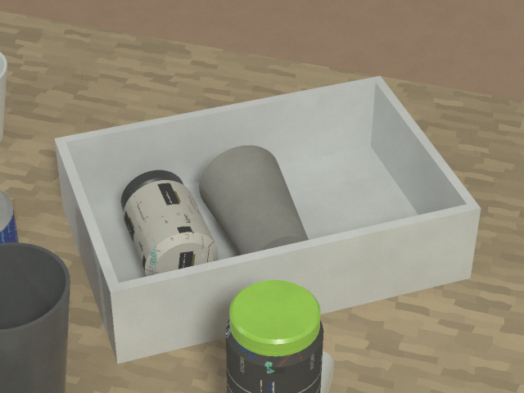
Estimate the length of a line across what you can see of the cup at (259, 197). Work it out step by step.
Physical span ≈ 6.5 cm
Edges: (214, 216), (287, 187)
Span in the image = √((287 - 214)² + (216 - 187)²) = 79 px
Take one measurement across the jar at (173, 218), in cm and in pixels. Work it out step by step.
Physical span ≈ 6.0 cm
Edges: (130, 236), (198, 209)
Span in the image = √((198 - 130)² + (236 - 209)²) = 73 px
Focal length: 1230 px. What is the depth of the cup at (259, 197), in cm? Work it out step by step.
Distance from the camera = focal length · physical span / span in the image = 1230 · 6.5 / 79 = 101.2 cm
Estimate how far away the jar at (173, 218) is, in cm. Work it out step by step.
Distance from the camera = focal length · physical span / span in the image = 1230 · 6.0 / 73 = 101.1 cm
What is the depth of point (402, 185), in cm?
110.2
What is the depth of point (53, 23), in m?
1.334
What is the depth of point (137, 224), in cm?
99.7
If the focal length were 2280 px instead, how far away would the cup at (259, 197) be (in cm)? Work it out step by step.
Distance from the camera = focal length · physical span / span in the image = 2280 · 6.5 / 79 = 187.6 cm
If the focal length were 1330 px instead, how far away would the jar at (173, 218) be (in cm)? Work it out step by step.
Distance from the camera = focal length · physical span / span in the image = 1330 · 6.0 / 73 = 109.3 cm
